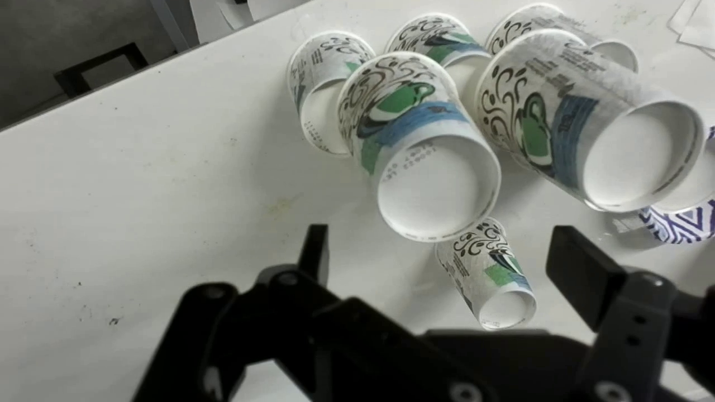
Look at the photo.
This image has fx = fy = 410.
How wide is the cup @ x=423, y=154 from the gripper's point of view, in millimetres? 58 mm, roughly.
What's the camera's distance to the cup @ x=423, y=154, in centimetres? Roughly 19.2 cm.
